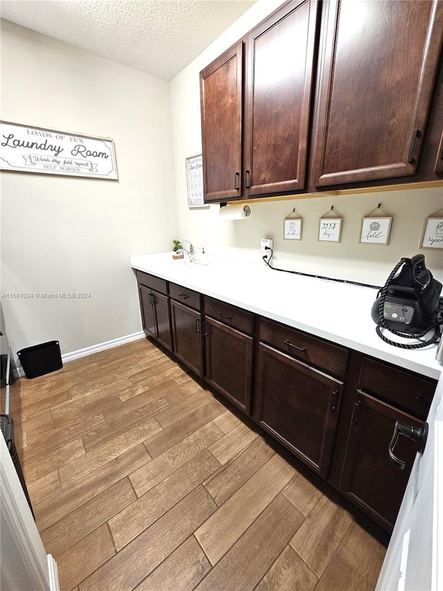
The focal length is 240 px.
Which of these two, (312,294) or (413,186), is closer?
(413,186)

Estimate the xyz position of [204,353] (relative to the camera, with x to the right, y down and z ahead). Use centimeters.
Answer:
(-12, 42, 176)

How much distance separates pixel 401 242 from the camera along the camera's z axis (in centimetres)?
119

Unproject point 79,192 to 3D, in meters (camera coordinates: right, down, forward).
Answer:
(-1.22, -0.88, 2.09)

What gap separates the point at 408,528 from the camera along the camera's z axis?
55cm

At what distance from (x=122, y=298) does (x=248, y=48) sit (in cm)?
218

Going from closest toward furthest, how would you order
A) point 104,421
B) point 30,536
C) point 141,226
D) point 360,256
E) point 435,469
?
point 435,469, point 30,536, point 360,256, point 104,421, point 141,226

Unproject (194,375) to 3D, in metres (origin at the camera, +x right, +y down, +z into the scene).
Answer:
(-0.24, 0.69, 2.11)

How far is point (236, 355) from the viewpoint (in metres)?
1.47

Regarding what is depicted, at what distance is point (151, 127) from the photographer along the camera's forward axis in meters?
2.34

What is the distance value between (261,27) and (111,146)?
150 centimetres

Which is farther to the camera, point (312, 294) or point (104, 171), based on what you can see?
point (104, 171)

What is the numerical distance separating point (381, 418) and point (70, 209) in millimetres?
2515

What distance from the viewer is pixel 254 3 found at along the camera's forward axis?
59.5 inches

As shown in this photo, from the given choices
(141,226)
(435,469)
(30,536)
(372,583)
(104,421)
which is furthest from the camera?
(141,226)

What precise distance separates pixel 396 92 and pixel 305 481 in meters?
1.75

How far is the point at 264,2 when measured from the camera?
1.47 m

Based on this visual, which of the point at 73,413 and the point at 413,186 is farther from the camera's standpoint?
the point at 73,413

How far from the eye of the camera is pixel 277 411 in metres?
1.30

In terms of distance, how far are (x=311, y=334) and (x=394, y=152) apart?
762 millimetres

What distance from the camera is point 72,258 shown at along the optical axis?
2170mm

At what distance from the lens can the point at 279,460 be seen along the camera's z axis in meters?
1.37

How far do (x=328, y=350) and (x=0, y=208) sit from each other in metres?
2.39
